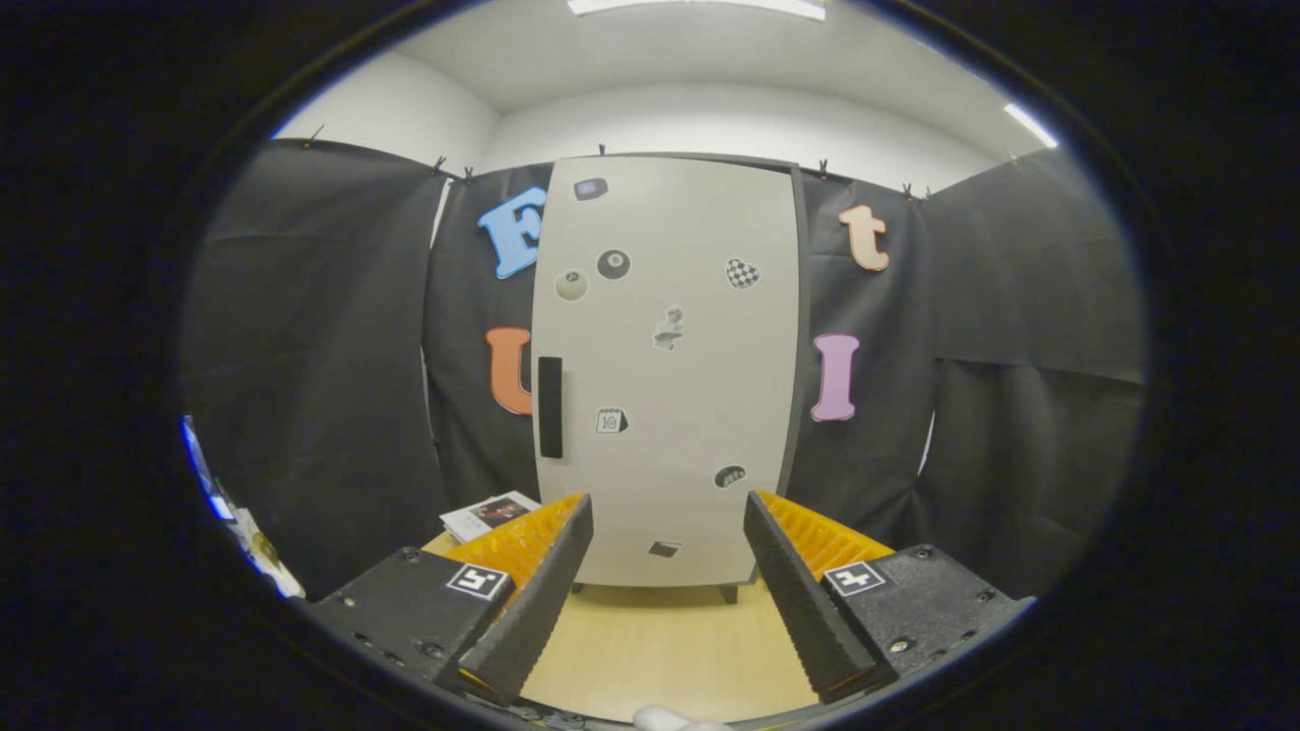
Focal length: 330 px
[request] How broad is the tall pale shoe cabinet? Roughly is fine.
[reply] 372 mm.
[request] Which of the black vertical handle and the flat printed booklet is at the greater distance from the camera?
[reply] The flat printed booklet.
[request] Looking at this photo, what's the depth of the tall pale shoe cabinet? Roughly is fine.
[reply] 454 mm.
